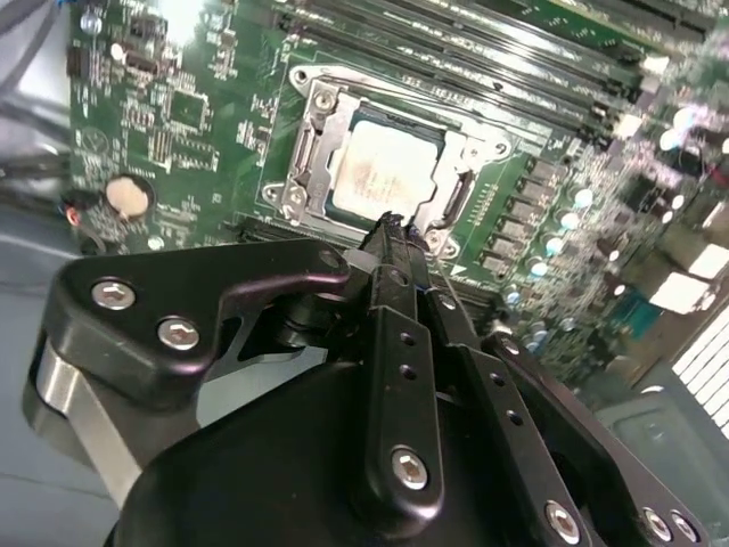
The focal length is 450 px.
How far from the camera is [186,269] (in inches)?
3.25

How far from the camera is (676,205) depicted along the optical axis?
0.204m

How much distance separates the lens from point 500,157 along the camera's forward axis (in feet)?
0.674

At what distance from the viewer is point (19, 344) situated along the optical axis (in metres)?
0.181

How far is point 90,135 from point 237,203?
0.239 feet

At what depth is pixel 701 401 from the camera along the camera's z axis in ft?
0.658

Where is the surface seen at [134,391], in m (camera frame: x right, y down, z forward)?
(-0.033, 0.018, 0.066)

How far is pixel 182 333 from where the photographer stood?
0.229ft

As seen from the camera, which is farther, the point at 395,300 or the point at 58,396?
the point at 395,300

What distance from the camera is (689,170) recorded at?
196 millimetres

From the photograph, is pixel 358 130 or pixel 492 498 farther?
pixel 358 130

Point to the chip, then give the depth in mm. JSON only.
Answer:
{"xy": [382, 171], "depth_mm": 204}

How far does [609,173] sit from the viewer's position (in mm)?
210

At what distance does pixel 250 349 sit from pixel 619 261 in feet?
0.678

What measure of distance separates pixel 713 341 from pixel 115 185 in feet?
0.942

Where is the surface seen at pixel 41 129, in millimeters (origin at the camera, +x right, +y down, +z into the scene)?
(-160, -71, 223)

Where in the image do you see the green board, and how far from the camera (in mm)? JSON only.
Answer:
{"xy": [172, 127], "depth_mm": 205}

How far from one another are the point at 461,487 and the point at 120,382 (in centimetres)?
5.5

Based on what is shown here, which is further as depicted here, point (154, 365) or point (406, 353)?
point (406, 353)

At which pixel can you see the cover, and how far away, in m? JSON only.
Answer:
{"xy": [313, 144], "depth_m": 0.201}
